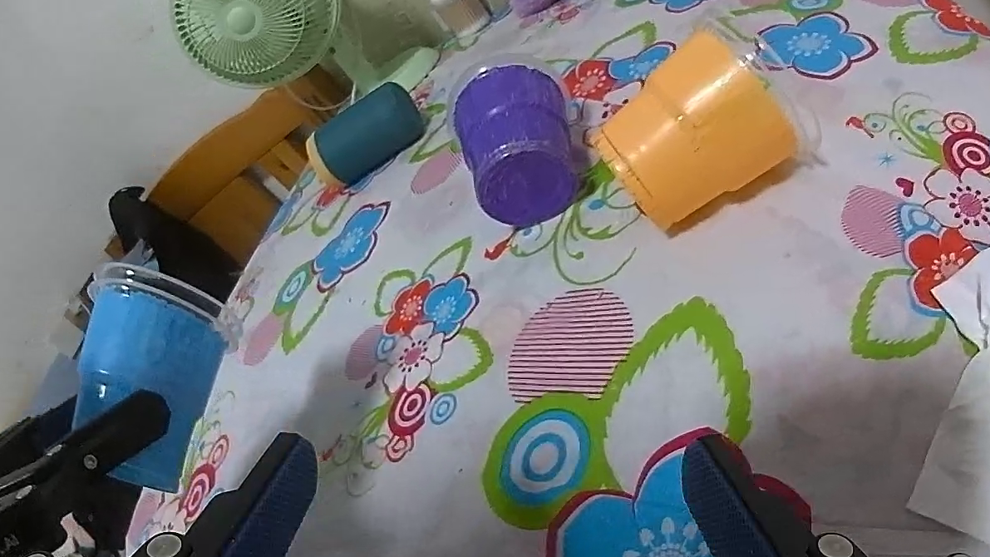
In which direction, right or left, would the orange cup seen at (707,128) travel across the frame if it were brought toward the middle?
Left.
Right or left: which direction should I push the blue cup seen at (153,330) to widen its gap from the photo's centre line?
Left.
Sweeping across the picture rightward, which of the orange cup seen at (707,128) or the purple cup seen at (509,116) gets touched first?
The purple cup.
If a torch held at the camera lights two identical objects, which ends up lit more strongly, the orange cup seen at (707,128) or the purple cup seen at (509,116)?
The orange cup.
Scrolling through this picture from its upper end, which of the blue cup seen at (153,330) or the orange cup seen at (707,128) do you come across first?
The orange cup.
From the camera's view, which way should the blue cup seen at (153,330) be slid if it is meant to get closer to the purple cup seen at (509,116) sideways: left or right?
Right.
